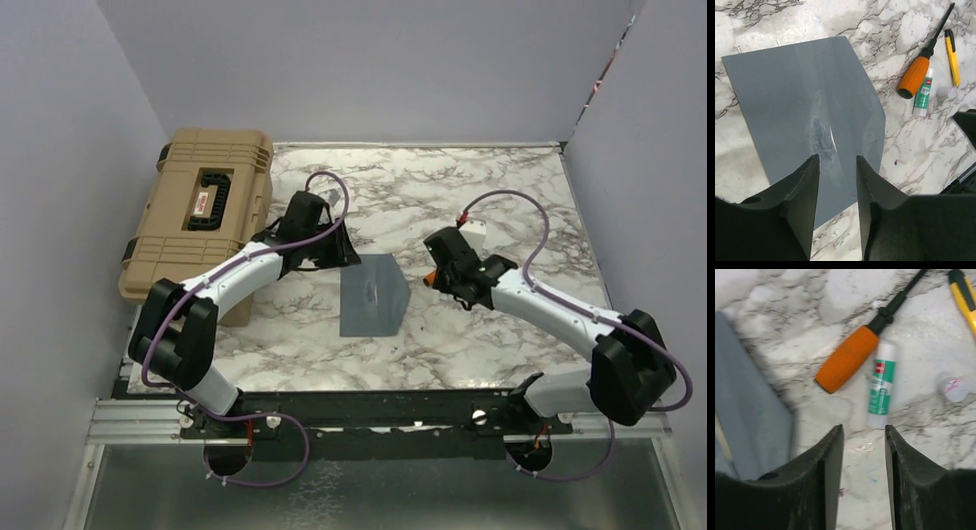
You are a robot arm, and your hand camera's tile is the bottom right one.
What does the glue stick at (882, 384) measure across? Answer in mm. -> Something like 19 millimeters.
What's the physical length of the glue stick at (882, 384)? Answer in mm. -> Somewhere around 77 millimeters.
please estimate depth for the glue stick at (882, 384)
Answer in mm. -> About 203 millimeters from the camera.
